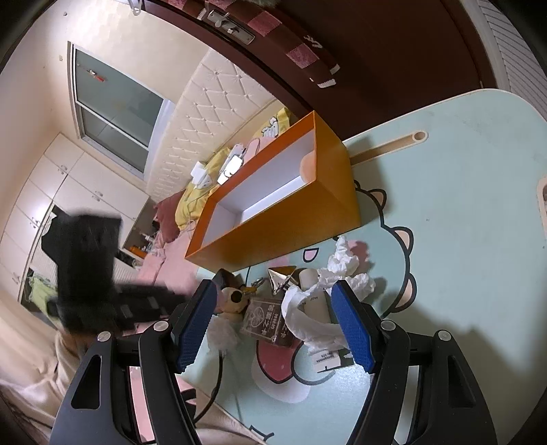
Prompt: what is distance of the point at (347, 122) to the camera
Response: Roughly 70cm.

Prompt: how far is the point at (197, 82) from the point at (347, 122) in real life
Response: It's about 64cm.

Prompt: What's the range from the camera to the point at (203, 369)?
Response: The camera is 23cm from the point at (203, 369).

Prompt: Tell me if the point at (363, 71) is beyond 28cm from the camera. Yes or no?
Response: yes

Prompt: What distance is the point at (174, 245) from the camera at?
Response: It's roughly 135cm from the lens.

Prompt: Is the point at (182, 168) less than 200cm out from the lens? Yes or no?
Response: yes

